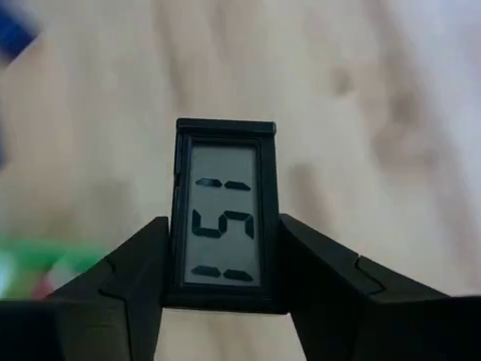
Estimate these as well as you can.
> Before I do anything, I need to know how wide the grey display seen at [221, 244] is. Measure in inches. Number only.
0.8
> how long is the thing, the grey display seen at [221, 244]
Measure in inches. Number only.
1.6
> Where along the depth axis is the grey display seen at [221, 244], counting from the camera in inches? Number only.
3.7
